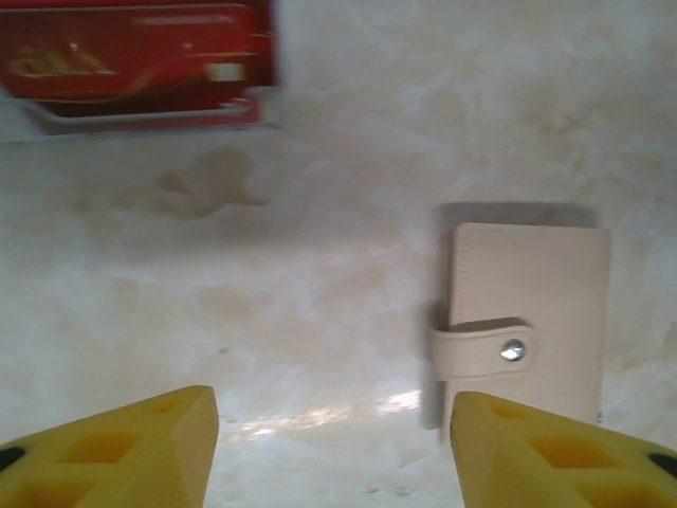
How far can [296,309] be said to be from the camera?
183 millimetres

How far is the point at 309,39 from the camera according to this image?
0.174 m

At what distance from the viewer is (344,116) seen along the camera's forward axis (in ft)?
0.585

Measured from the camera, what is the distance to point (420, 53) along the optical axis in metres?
0.180

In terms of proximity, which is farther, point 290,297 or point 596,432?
point 290,297

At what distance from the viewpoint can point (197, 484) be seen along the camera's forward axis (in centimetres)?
8.3

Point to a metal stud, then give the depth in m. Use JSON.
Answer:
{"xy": [513, 350], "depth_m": 0.174}

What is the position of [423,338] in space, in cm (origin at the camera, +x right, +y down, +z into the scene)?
(4.2, 3.7, 19.1)

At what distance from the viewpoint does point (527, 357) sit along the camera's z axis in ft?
0.574

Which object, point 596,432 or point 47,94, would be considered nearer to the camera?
point 596,432

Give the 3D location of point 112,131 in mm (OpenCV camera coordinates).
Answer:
(-88, -51, 166)

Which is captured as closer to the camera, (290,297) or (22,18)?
(22,18)

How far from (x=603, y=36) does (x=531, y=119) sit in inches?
2.02

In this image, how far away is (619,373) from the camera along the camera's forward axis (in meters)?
0.205

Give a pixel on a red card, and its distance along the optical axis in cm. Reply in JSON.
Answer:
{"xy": [139, 54], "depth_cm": 13.2}

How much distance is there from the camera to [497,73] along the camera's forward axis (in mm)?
185

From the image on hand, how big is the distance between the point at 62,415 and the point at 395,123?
18.9cm

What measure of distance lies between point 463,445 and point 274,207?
12.2 centimetres

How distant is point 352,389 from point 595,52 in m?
0.191
